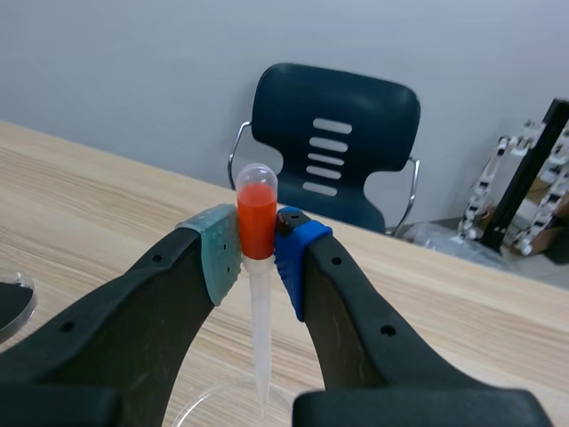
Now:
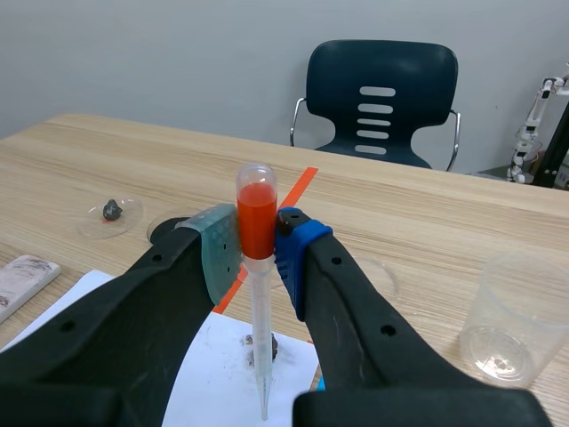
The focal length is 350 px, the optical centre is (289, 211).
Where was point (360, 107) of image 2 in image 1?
[312, 140]
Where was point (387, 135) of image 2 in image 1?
[339, 175]
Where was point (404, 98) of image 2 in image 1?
[360, 137]
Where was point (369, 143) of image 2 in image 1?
[319, 182]
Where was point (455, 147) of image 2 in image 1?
[411, 198]
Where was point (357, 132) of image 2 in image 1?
[307, 168]
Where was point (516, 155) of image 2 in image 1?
[469, 209]
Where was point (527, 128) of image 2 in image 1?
[481, 183]
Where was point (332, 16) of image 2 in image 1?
[289, 37]
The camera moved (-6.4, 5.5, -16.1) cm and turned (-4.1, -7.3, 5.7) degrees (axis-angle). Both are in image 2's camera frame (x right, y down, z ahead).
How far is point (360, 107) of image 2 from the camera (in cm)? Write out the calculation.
Same point in image 1: (312, 140)
Lens distortion: small
Without the rotation = (312, 140) rotated by (4.1, 7.3, -5.7) degrees = (349, 108)
Disparity in x = 349 - 360 = -11 px
Pixels from centre = 349 - 289 = 60 px
Depth = (focal length * move right - pixels from centre * move ahead) / disparity = (350 * (-6.4) - 60 * (-16.1)) / (-11) = (-2240 - (-966)) / (-11) = -1274 / (-11) = 115.8 cm
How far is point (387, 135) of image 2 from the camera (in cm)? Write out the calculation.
Same point in image 1: (339, 175)
Lens distortion: small
Without the rotation = (339, 175) rotated by (4.1, 7.3, -5.7) degrees = (381, 141)
Disparity in x = 381 - 387 = -6 px, too small to triangulate
Depth ~ 119.7 cm
